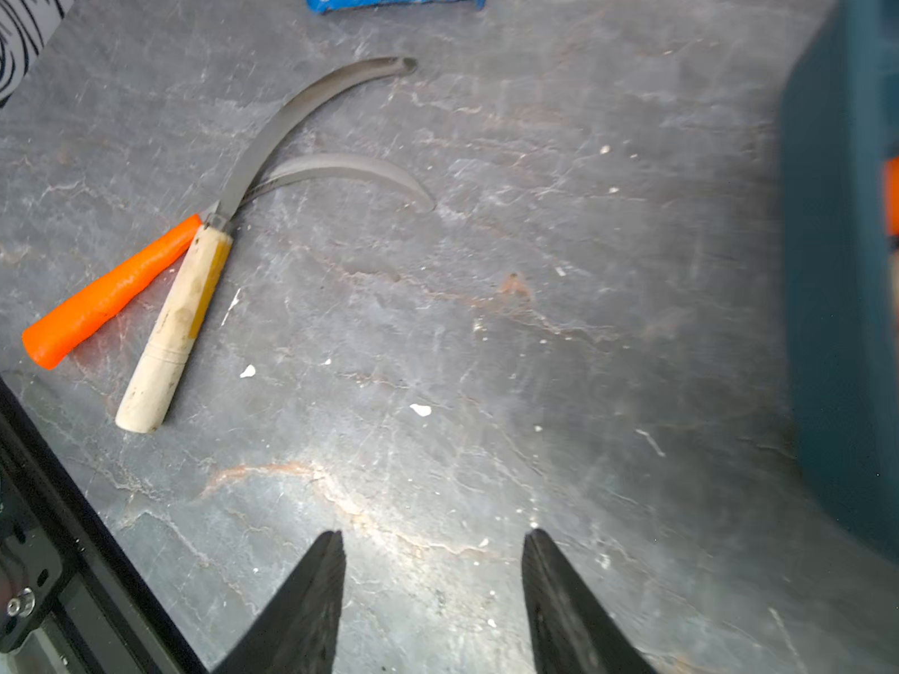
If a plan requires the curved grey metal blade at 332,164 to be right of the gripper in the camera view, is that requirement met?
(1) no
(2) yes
(1)
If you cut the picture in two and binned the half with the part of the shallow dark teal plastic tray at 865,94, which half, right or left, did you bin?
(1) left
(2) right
(2)
